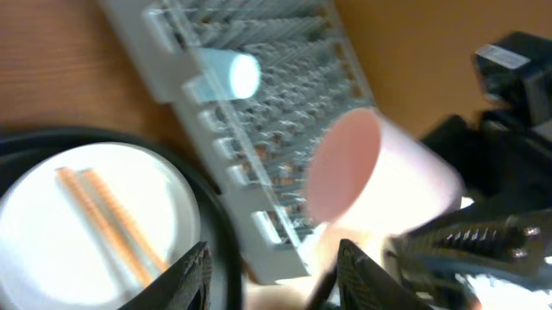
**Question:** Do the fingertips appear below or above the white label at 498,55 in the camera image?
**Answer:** Below.

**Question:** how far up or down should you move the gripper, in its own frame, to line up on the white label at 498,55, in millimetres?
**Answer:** Up 54 mm.

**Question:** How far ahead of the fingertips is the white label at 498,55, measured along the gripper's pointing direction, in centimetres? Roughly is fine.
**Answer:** ~9 cm.

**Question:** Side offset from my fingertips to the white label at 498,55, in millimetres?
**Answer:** Right 126 mm.

